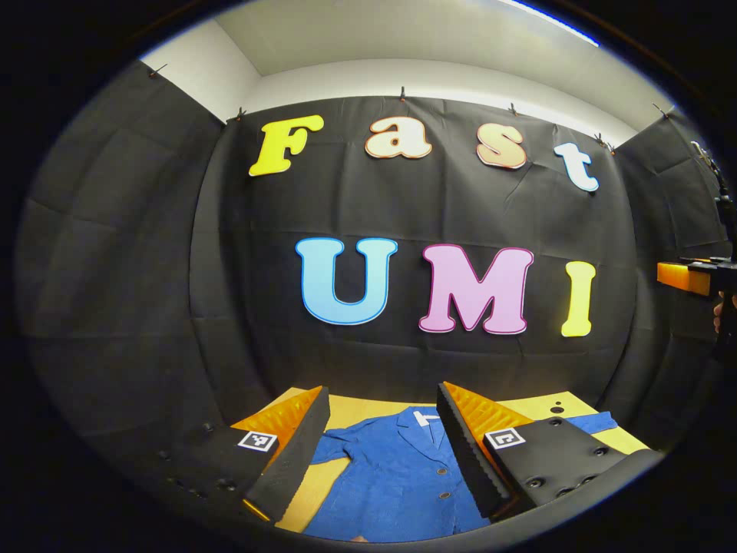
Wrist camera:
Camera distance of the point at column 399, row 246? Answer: Its depth is about 30.3 in.
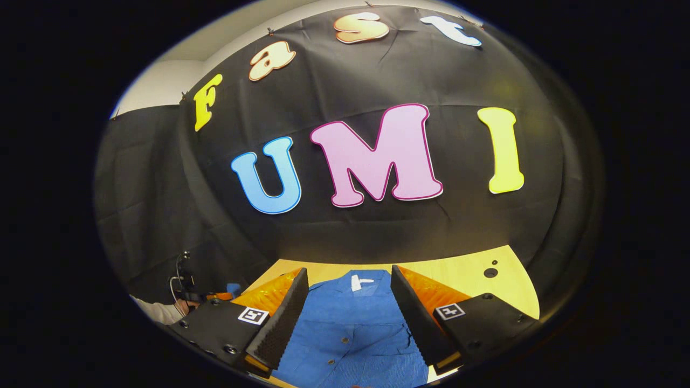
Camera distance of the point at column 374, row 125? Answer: Its depth is about 17.8 in.
